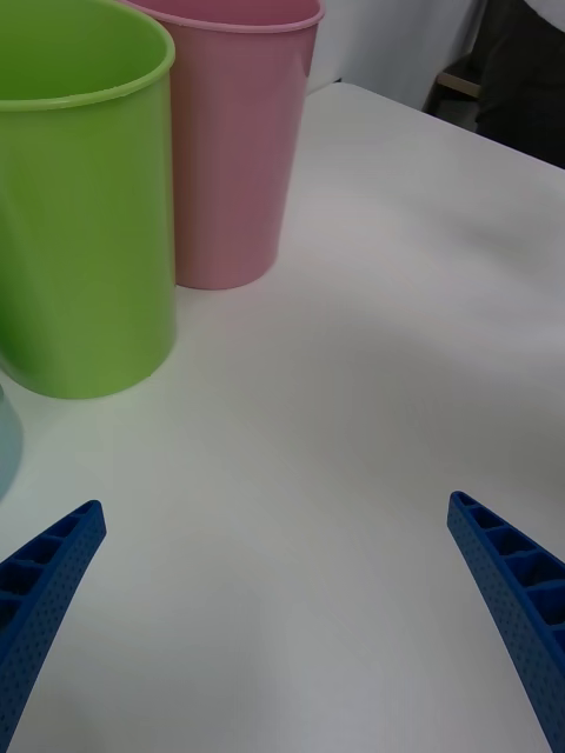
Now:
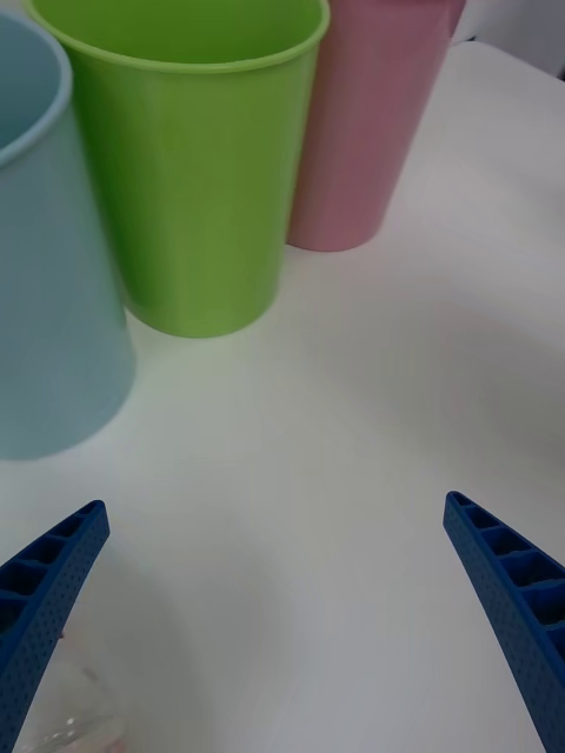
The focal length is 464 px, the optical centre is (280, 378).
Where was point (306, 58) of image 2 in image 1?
[156, 91]
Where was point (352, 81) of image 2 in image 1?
[217, 117]
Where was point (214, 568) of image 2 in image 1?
[135, 661]
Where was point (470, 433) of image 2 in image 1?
[391, 454]
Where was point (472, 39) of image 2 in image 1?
[339, 80]
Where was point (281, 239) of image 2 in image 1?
[170, 281]
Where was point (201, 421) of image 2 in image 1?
[105, 490]
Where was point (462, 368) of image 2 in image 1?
[374, 389]
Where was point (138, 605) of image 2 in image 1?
[43, 732]
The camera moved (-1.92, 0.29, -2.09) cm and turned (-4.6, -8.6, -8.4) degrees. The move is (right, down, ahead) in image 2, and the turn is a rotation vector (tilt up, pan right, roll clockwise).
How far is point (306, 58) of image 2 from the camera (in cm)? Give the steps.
In image 1: (156, 91)
Lens distortion: small
With the camera's turn undone = (156, 91) rotated by (4.6, 8.6, 8.4) degrees = (270, 33)
Disparity in x = 270 − 306 = -36 px
Pixels from centre = 270 − 280 = -10 px
Depth = (focal length × move right − pixels from centre × move ahead) ÷ disparity = (464 × (-1.92) − (-10) × (-2.09)) ÷ (-36) = (-890.88 − 20.9) ÷ (-36) = -911.78 ÷ (-36) = 25.3 cm
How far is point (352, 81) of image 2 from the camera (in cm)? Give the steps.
In image 1: (217, 117)
Lens distortion: small
With the camera's turn undone = (217, 117) rotated by (4.6, 8.6, 8.4) degrees = (329, 65)
Disparity in x = 329 − 352 = -23 px
Pixels from centre = 329 − 280 = 49 px
Depth = (focal length × move right − pixels from centre × move ahead) ÷ disparity = (464 × (-1.92) − 49 × (-2.09)) ÷ (-23) = (-890.88 − (-102.41)) ÷ (-23) = -788.47 ÷ (-23) = 34.3 cm
